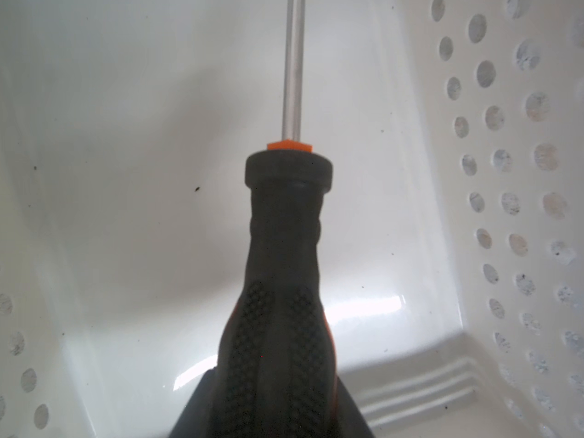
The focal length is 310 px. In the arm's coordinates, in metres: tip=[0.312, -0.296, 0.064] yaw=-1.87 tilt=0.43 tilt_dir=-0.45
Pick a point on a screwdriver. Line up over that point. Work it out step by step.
Screwdriver: pixel (272, 410)
Spot straight below the gripper: (269, 376)
Error right in the image ≈ -0.001 m
Error up in the image ≈ 0.007 m (as if seen from straight overhead; perspective puts the point's pixel below the landing spot)
Image right, in the arm's axes = (cos(yaw), sin(yaw)) = (cos(-1.87), sin(-1.87)) = (-0.295, -0.956)
Image up, in the arm's axes = (-sin(yaw), cos(yaw)) = (0.956, -0.295)
Move = error right × image right + error up × image up = -0.001 × (-0.295, -0.956) + 0.007 × (0.956, -0.295) = (0.007, -0.001) m
New position = tip + move = (0.312, -0.296) + (0.007, -0.001) = (0.319, -0.297) m
Length of the move = √(0.007² + (-0.001)²) = 0.007 m
Already lined up (within 0.02 m)? 0.007 < 0.02, so yes
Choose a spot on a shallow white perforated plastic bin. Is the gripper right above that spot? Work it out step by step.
Shallow white perforated plastic bin: pixel (60, 66)
Spot straight below the gripper: (269, 376)
Error right in the image ≈ -0.085 m
Error up in the image ≈ 0.103 m
Image right, in the arm's axes = (cos(yaw), sin(yaw)) = (cos(-1.87), sin(-1.87)) = (-0.295, -0.956)
Image up, in the arm's axes = (-sin(yaw), cos(yaw)) = (0.956, -0.295)
Move = error right × image right + error up × image up = -0.085 × (-0.295, -0.956) + 0.103 × (0.956, -0.295) = (0.124, 0.051) m
New position = tip + move = (0.312, -0.296) + (0.124, 0.051) = (0.436, -0.245) m
Length of the move = √(0.124² + 0.051²) = 0.134 m
Lined up (within 0.02 m)? 0.134 ≥ 0.02, so no
